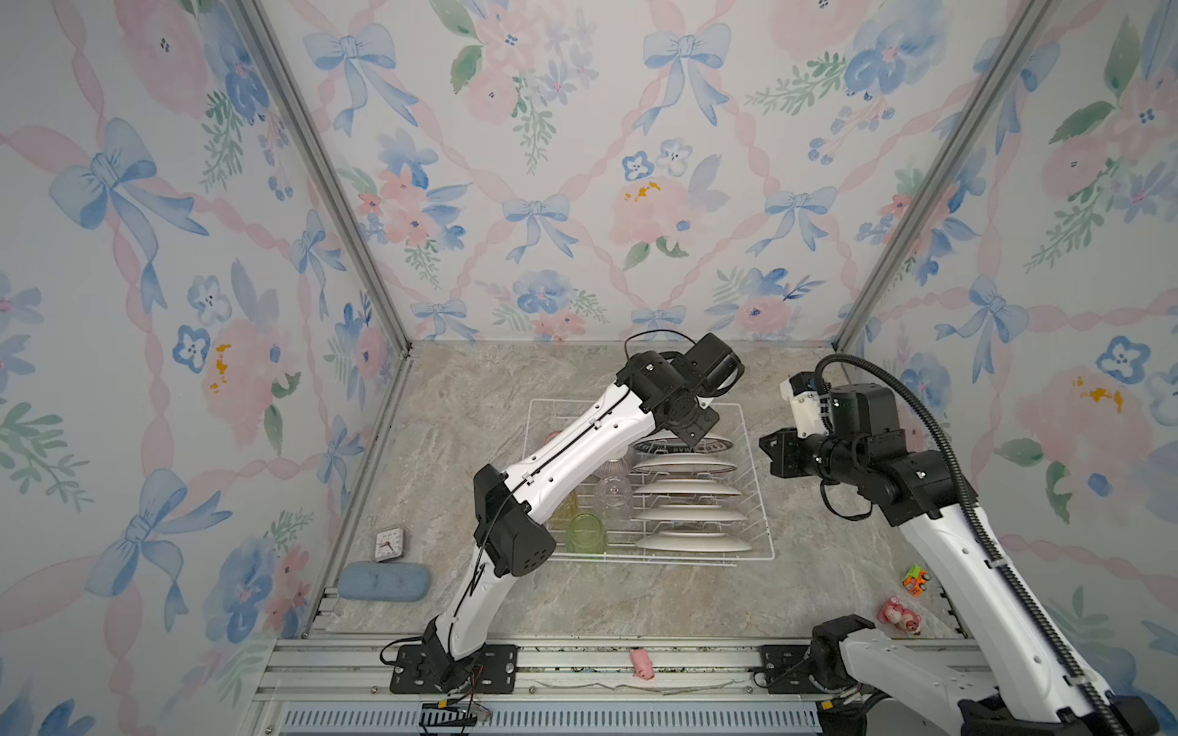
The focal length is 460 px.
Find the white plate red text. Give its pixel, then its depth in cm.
(674, 486), 84.5 cm
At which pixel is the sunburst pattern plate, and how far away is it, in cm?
(685, 466), 94.0 cm
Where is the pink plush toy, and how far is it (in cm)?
(891, 611), 78.3 cm
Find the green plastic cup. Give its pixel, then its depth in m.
(586, 530), 0.798 m
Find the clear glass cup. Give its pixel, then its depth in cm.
(615, 495), 84.0 cm
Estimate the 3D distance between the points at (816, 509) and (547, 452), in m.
0.681
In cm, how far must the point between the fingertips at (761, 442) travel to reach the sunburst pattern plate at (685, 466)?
22.9
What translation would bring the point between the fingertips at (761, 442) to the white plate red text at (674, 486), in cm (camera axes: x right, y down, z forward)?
-12.3, 9.3, 10.6
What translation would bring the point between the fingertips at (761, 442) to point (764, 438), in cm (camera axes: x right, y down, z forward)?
0.0, -0.7, -1.4
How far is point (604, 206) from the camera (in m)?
0.976
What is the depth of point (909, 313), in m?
1.026
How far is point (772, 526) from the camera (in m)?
0.915
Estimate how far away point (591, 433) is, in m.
0.515
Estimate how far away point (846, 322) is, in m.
1.203
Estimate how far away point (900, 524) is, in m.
0.486
